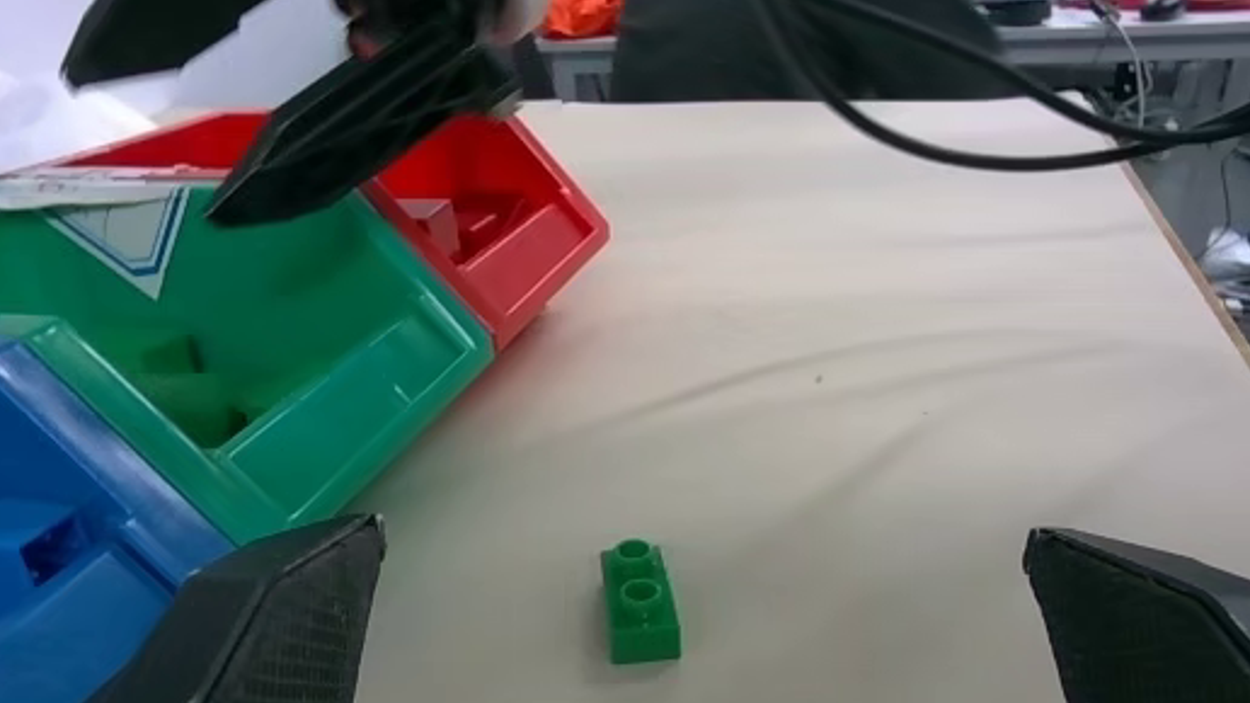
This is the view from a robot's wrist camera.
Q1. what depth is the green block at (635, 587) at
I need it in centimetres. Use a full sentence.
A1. The green block at (635, 587) appears at a camera distance of 21.1 cm.

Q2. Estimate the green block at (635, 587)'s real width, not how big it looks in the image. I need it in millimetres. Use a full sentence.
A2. The true width of the green block at (635, 587) is 15 mm.

